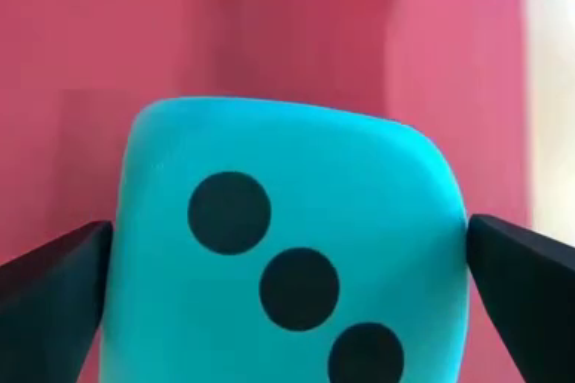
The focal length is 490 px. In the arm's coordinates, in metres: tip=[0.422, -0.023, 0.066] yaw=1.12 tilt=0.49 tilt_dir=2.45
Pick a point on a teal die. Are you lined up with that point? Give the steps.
Teal die: at (288, 272)
Where the gripper would land: (302, 246)
Offset right in the picture ≈ -0.005 m
Offset up in the picture ≈ -0.004 m
Picture right, in the arm's axes = (cos(yaw), sin(yaw)) = (cos(1.12), sin(1.12)) = (0.436, 0.900)
Picture up, in the arm's axes = (-sin(yaw), cos(yaw)) = (-0.900, 0.436)
Move = offset right × picture right + offset up × picture up = -0.005 × (0.436, 0.900) + (-0.004) × (-0.900, 0.436) = (0.001, -0.006) m
Goal = tip + move = (0.422, -0.023) + (0.001, -0.006) = (0.423, -0.029) m
Length of the move = √(0.001² + (-0.006)²) = 0.006 m
Lined up (within 0.02 m)? 0.006 < 0.02, so yes
